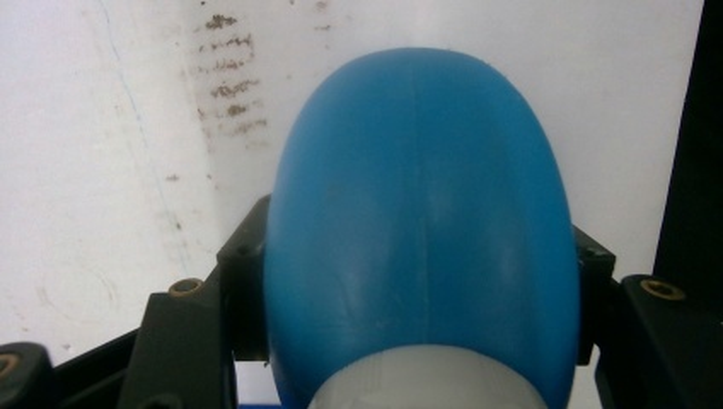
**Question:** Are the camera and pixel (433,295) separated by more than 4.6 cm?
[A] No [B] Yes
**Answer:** B

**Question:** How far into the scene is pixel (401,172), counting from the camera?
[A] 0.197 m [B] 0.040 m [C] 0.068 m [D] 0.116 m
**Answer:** C

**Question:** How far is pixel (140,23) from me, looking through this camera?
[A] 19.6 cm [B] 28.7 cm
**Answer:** A

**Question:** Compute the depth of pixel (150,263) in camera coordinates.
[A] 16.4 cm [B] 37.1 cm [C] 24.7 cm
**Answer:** C

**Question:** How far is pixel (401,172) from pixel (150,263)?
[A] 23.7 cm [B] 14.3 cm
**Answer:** A

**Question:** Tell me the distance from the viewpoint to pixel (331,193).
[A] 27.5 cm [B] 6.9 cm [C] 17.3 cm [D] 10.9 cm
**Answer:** B

